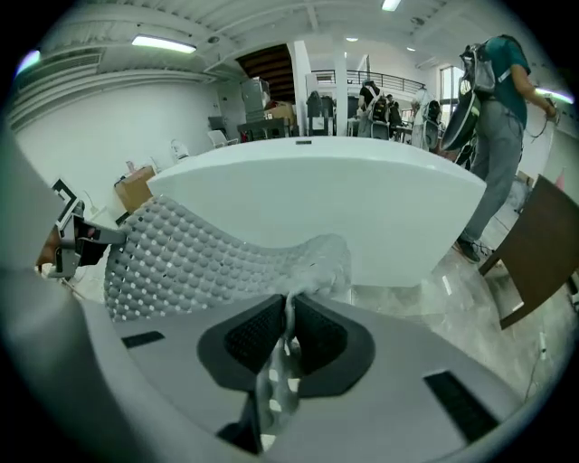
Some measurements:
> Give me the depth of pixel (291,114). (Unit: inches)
99.4 in
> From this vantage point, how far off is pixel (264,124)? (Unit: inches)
90.0 in
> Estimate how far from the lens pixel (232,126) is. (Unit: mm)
3889 mm
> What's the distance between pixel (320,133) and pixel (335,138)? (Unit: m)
1.764 m
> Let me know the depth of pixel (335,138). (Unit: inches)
31.4 in
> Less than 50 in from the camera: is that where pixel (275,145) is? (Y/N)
Y
